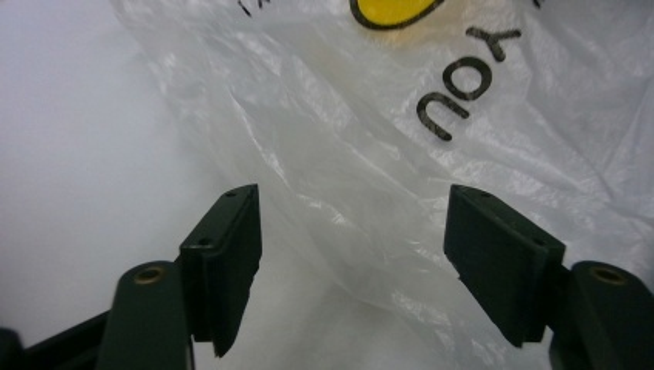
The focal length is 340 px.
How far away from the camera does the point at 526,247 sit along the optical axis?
71 mm

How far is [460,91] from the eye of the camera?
22.9cm

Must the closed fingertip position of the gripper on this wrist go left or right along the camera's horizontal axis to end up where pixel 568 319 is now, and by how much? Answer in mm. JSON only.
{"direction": "right", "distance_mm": 38}

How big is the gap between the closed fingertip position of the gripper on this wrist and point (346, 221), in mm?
75

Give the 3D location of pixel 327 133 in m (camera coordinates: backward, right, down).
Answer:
(-0.219, 0.000, -0.034)

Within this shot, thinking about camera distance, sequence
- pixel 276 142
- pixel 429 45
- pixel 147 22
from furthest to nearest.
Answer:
pixel 147 22
pixel 429 45
pixel 276 142

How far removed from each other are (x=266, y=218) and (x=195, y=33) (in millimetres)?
178

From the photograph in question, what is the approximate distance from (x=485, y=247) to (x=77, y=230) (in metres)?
0.217

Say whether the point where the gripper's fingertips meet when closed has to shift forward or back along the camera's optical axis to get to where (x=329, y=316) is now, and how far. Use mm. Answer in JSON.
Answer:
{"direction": "forward", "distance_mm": 49}

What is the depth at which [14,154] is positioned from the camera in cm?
22.7

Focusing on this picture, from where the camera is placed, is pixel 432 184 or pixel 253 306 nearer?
pixel 253 306

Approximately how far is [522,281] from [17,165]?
293 millimetres

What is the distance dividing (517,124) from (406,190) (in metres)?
0.089

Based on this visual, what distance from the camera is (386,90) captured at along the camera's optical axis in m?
0.234

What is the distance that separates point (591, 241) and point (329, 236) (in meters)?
0.136

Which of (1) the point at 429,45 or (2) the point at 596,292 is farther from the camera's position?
(1) the point at 429,45

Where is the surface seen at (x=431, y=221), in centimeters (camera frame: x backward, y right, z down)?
(-18.4, 5.7, 2.0)

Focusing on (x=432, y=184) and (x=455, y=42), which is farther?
(x=455, y=42)

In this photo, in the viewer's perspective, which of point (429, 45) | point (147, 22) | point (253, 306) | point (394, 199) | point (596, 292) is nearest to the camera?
point (596, 292)

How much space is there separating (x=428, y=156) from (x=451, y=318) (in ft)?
0.307

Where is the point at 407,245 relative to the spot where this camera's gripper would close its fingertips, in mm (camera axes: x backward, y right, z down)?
(-64, 33, 25)

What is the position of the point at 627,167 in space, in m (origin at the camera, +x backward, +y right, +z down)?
(-0.192, 0.173, -0.010)

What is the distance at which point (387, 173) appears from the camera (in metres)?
0.201

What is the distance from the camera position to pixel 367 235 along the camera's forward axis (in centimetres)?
18.2

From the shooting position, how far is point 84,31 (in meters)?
0.293

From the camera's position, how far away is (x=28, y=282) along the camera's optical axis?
18.1cm

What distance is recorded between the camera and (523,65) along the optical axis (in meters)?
0.237
